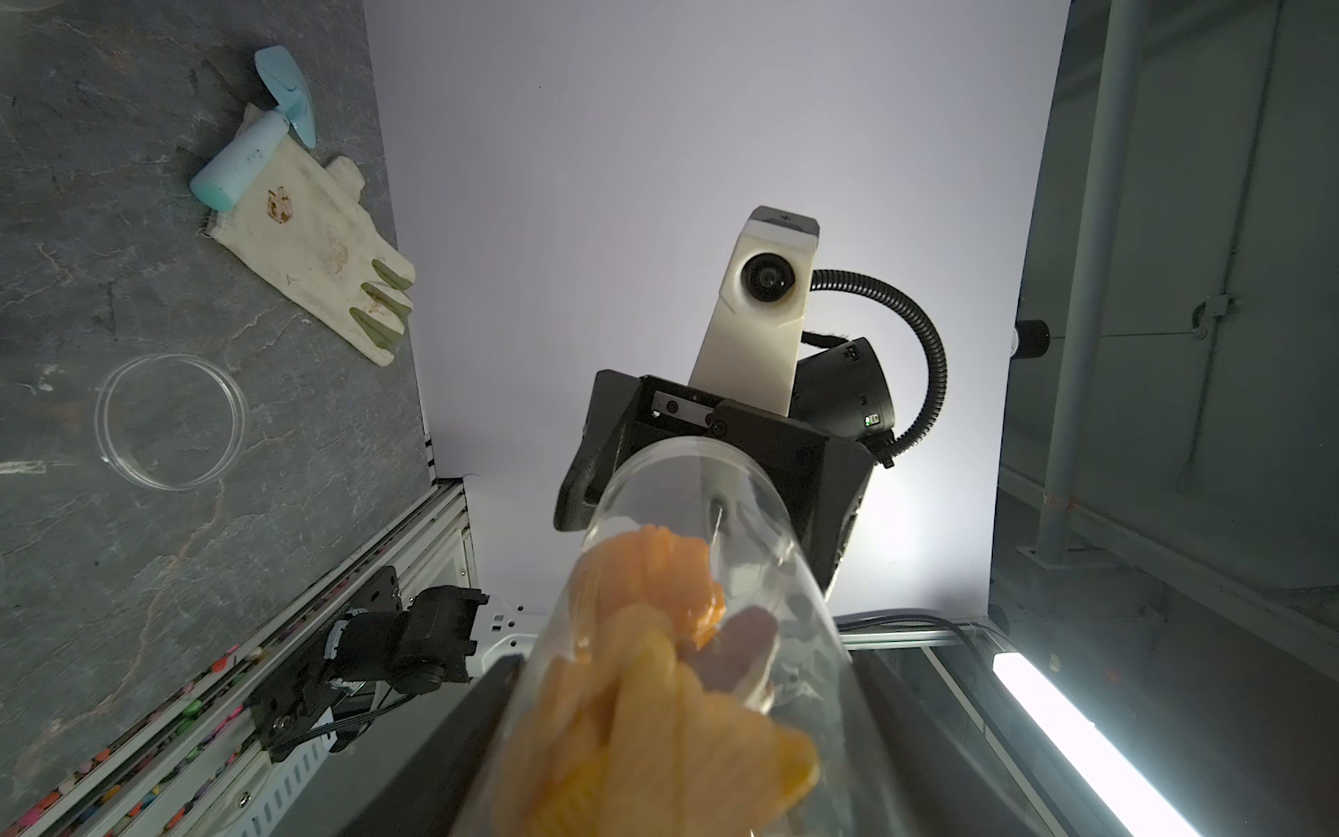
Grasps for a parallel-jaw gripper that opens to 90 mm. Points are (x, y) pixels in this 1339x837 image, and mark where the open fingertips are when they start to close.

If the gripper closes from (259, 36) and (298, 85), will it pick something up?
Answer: No

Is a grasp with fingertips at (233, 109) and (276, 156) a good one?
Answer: Yes

